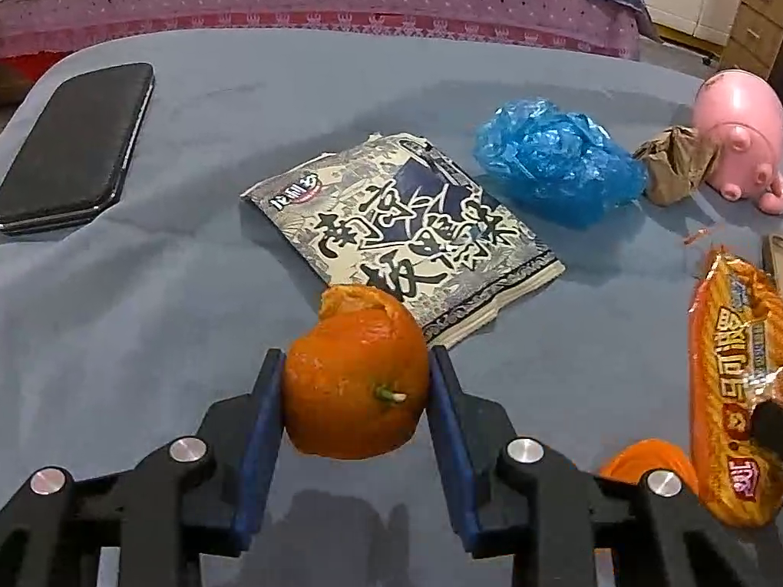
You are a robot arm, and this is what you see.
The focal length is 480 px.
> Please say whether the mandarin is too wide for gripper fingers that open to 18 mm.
yes
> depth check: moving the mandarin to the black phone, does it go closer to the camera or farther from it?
farther
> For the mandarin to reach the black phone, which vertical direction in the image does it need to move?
up
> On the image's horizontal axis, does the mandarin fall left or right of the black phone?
right
